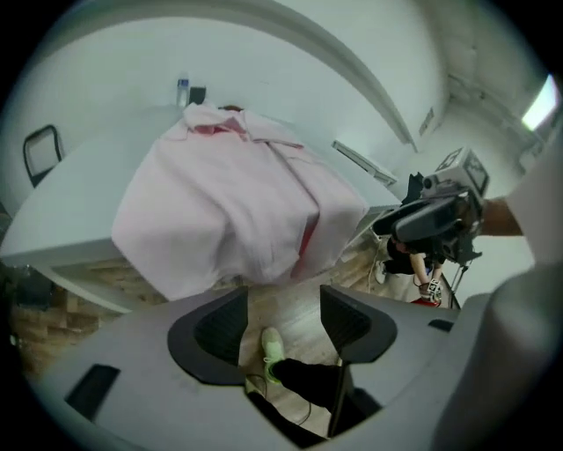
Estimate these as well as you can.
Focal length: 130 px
Where along the depth axis is the spot at (331, 131), counting from the camera? Use centimeters. Round it. Tell me briefly.
=> Around 114 centimetres.
Where along the depth axis is the spot at (316, 306), counting from the camera? Use centimeters. Round it. Tell me briefly.
=> Around 84 centimetres.
Where along the depth axis is the spot at (369, 238), counting from the camera? Use centimeters. Round it. Tell me briefly.
=> Around 154 centimetres.
Where along the depth axis is the spot at (325, 115), counting from the camera? Use centimeters. Round it. Tell me briefly.
=> Around 98 centimetres.
Where along the depth axis is the spot at (279, 295), counting from the camera? Use centimeters. Round it. Tell me briefly.
=> Around 82 centimetres.
Where along the depth axis is the spot at (398, 289), counting from the camera? Use centimeters. Round it. Tell me briefly.
=> Around 116 centimetres.
